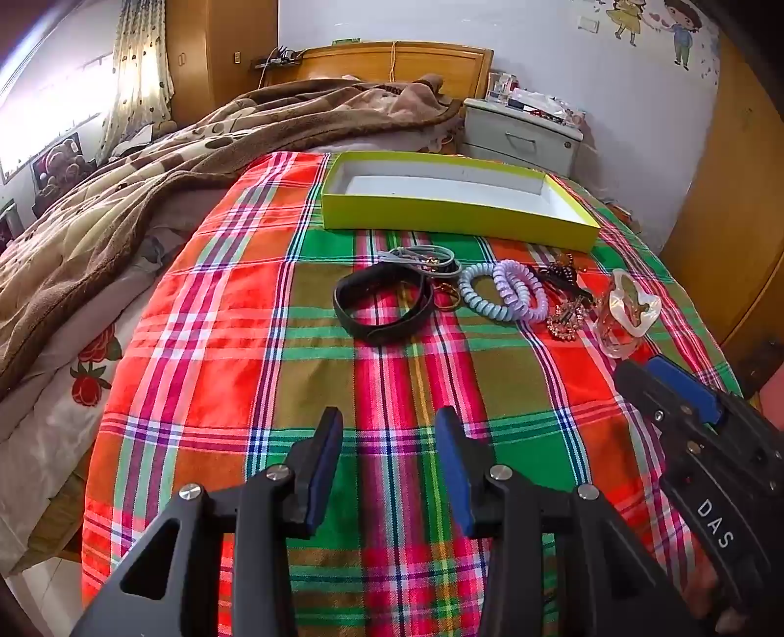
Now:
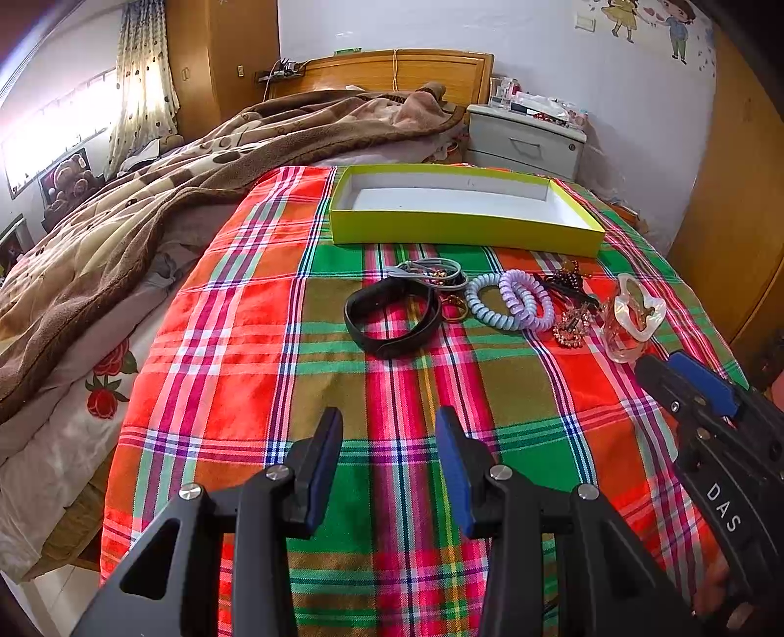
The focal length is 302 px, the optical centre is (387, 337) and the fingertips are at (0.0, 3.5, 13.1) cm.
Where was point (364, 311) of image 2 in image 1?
[354, 297]
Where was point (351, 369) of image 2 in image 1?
[339, 355]
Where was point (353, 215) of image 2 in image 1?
[345, 199]
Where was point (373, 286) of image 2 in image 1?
[364, 271]
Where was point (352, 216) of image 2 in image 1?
[344, 201]
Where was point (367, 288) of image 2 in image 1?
[357, 273]
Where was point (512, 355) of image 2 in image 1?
[505, 346]
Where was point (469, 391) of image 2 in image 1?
[461, 381]
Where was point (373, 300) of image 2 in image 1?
[363, 285]
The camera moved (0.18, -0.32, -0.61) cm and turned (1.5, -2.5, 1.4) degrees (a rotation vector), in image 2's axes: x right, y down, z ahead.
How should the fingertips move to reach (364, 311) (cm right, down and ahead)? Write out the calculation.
In image 1: (354, 297)
Lens distortion: small
With the camera's turn undone = (354, 297) rotated by (-1.5, 2.5, -1.4) degrees = (366, 306)
Disparity in y = 306 − 311 = -5 px, too small to triangulate
Estimated depth ≈ 19.9 cm
Right of the camera = (x − centre x) × depth ÷ focal length = (364 − 387) × 19.9 ÷ 302 = -1.5 cm
Down from the camera = (y − centre y) × depth ÷ focal length = (311 − 337) × 19.9 ÷ 302 = -1.7 cm
From the fingertips = (right, down, depth) − fingertips = (-1.5, -1.7, 19.9) − (0.0, 3.5, 13.1) = (-1.5, -5.2, 6.8) cm
Would closing now pinch that exact spot? no
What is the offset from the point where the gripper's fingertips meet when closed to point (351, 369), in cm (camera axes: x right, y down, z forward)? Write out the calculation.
In image 1: (339, 355)
Lens distortion: small
With the camera's turn undone = (339, 355) rotated by (-1.5, 2.5, -1.4) degrees = (353, 364)
Disparity in y = 364 − 369 = -5 px, too small to triangulate
Estimated depth ≈ 17.4 cm
Right of the camera = (x − centre x) × depth ÷ focal length = (351 − 387) × 17.4 ÷ 302 = -2.1 cm
Down from the camera = (y − centre y) × depth ÷ focal length = (369 − 337) × 17.4 ÷ 302 = 1.8 cm
From the fingertips = (right, down, depth) − fingertips = (-2.1, 1.8, 17.4) − (0.0, 3.5, 13.1) = (-2.1, -1.7, 4.3) cm
Would closing now pinch that exact spot? no
